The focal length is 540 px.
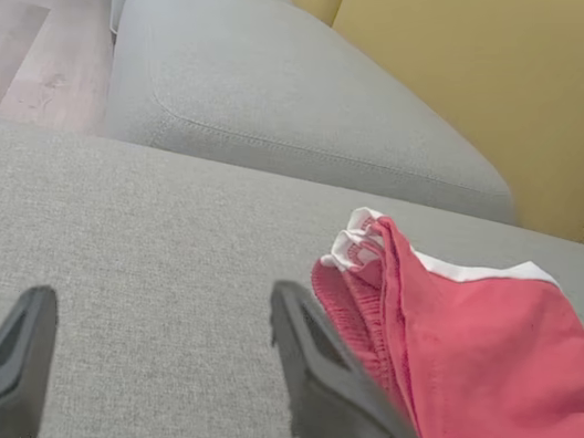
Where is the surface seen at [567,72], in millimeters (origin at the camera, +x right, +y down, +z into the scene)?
(390, -210, 897)

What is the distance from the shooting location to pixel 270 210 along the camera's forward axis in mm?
408

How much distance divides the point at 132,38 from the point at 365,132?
1.663 feet

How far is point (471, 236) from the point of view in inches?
19.88

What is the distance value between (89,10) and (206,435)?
8.200 ft

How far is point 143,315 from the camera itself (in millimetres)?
257

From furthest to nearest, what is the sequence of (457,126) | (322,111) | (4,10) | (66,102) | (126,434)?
(4,10) → (66,102) → (457,126) → (322,111) → (126,434)

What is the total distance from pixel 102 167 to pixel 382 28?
1.187 m

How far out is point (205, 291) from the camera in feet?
0.952

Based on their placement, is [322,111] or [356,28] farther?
[356,28]

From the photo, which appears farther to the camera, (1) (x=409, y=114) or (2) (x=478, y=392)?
(1) (x=409, y=114)

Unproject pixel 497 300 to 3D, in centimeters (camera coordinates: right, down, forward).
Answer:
(10.2, 4.2, 30.2)

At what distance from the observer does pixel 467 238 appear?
495 mm

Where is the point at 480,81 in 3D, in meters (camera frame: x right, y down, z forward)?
(0.320, -0.239, 1.056)

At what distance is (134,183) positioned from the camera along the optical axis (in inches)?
14.70

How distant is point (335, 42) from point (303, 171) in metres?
0.642

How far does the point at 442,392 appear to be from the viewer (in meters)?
0.227

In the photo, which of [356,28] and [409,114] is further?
[356,28]

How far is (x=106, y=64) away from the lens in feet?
5.817

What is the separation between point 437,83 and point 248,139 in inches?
24.25

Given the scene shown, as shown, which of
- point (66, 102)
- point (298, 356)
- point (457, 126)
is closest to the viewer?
point (298, 356)

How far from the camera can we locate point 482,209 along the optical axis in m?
0.819

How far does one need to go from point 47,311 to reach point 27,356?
0.045ft
